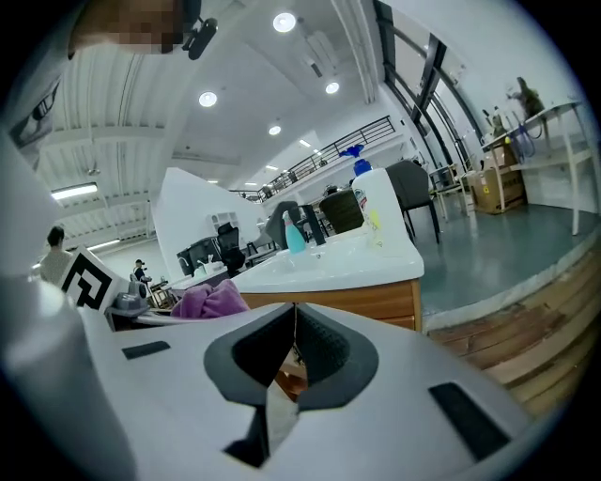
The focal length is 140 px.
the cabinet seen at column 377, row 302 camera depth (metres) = 0.21
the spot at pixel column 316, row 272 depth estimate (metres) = 0.28
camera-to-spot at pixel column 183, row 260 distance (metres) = 2.47
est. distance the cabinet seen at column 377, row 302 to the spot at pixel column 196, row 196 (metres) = 4.52
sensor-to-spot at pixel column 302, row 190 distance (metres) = 6.23
